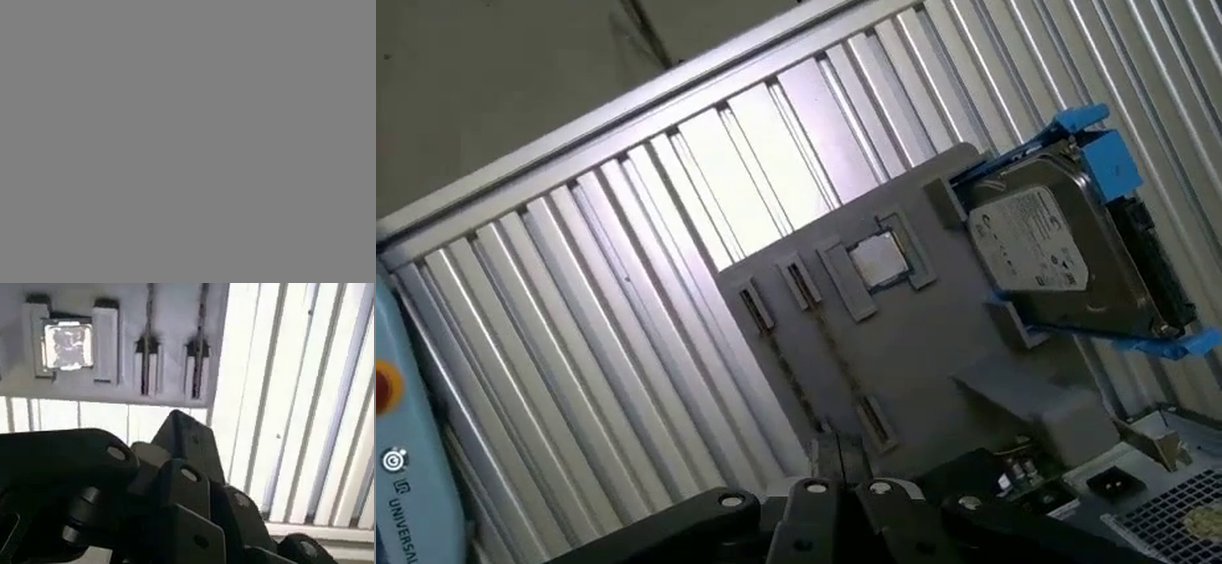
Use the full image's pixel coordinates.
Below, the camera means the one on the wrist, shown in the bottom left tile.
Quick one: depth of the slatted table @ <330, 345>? 14.2 inches
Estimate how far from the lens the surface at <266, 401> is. 15.0 inches
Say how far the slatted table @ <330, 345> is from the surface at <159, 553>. 12.1 inches
